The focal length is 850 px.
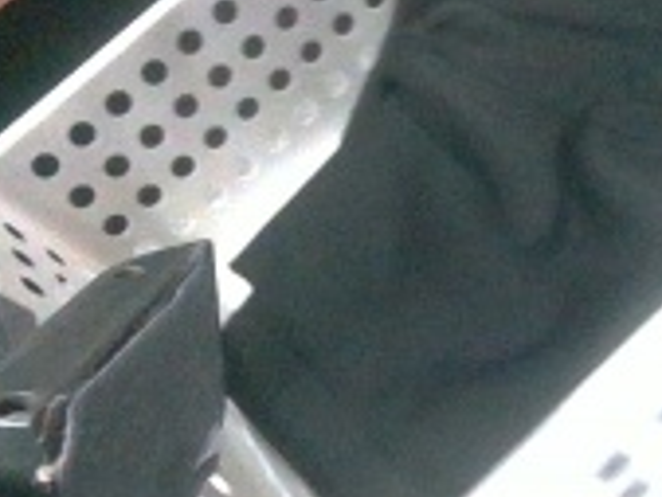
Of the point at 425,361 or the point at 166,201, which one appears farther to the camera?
the point at 166,201

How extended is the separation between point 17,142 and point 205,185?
0.062 meters

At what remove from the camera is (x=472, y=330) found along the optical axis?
0.233 metres

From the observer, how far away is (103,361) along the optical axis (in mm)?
74

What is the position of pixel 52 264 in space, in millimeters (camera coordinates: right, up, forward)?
(-83, -5, 275)

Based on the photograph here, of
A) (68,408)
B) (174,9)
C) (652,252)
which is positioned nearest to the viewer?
(68,408)

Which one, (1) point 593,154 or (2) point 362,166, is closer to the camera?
(1) point 593,154

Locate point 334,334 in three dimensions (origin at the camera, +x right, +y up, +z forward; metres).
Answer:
(0.002, -0.026, 0.258)

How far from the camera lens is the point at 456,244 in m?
0.249

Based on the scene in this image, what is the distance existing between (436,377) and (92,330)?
16.3 cm

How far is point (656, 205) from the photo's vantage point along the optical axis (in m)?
0.214

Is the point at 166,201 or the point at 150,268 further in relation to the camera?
the point at 166,201

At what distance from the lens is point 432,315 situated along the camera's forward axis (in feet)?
0.794

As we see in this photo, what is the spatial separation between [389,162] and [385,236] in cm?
2.7

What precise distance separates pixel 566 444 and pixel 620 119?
139 mm

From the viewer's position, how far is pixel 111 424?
7.4cm

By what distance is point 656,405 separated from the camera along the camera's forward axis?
130 millimetres

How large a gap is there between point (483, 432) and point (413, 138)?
10.1 cm

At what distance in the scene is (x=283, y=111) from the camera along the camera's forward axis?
30.9cm

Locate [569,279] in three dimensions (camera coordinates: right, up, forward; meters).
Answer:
(0.064, -0.008, 0.221)

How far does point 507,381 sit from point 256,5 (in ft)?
0.496

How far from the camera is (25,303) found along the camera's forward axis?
23.8 cm

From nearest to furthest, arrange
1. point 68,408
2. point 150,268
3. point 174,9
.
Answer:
point 68,408, point 150,268, point 174,9
